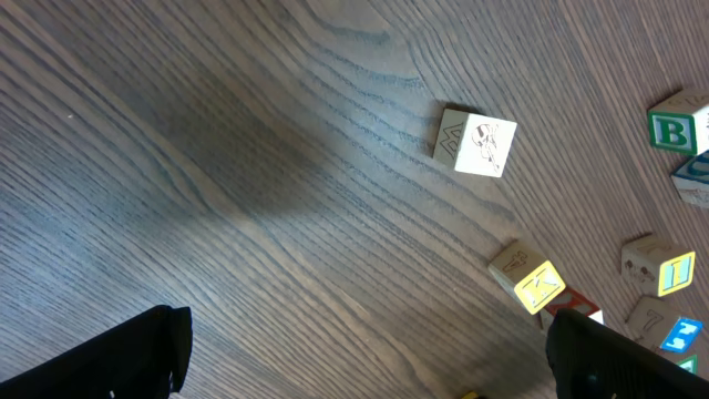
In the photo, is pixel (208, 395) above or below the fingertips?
Below.
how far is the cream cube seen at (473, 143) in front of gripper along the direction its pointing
11.3cm.
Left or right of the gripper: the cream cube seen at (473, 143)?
Right.
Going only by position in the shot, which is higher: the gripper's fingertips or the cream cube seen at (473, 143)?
The cream cube seen at (473, 143).
